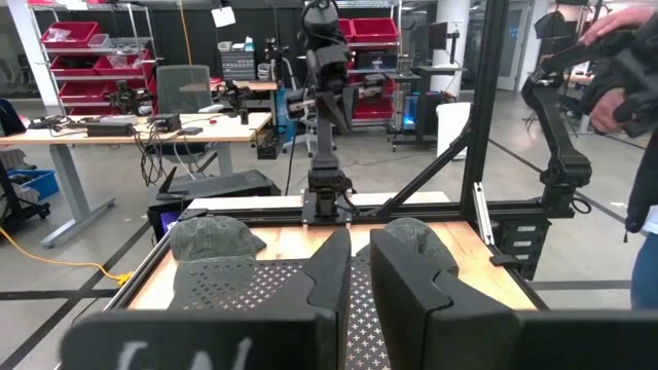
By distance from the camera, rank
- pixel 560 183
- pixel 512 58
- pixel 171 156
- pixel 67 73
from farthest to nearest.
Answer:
pixel 512 58
pixel 67 73
pixel 171 156
pixel 560 183

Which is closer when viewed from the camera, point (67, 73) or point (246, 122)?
point (246, 122)

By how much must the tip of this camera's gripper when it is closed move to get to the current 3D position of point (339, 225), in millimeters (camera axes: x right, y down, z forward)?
(10, 74, 730)

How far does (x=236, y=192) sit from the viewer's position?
1.476 m

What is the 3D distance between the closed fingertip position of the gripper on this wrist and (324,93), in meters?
0.503

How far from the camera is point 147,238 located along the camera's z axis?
2.405 m

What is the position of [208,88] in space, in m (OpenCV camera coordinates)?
(-1.060, -0.854, 2.846)

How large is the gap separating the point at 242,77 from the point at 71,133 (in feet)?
8.976

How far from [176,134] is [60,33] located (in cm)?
278.2

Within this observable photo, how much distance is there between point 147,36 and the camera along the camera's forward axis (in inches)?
163.83

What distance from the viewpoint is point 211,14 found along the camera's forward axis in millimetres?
4270

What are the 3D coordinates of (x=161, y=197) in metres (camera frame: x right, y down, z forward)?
(-0.718, 0.040, 1.400)

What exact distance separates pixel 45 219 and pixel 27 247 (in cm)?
42.4

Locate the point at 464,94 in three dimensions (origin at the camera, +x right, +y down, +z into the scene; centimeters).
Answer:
(157.9, -112.6, 395.3)

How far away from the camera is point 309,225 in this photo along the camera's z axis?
2.756ft

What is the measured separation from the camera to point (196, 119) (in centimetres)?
233.7

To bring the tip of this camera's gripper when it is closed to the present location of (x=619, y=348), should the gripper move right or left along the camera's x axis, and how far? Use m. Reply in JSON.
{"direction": "right", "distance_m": 0.021}

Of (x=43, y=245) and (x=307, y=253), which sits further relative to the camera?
(x=43, y=245)

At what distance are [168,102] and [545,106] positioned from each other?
2830 millimetres

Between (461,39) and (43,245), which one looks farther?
(461,39)

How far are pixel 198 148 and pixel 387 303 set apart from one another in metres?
2.654

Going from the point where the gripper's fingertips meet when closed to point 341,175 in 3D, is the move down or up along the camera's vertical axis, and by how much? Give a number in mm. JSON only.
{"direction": "up", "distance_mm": 51}

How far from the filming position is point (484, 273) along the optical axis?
0.664 meters

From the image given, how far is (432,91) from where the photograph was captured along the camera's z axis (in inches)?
146.75

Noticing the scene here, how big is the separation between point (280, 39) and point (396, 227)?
4.312m

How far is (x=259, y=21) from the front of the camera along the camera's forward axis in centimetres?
434.0

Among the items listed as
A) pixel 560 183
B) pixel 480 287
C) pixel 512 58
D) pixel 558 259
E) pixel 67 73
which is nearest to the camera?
pixel 480 287
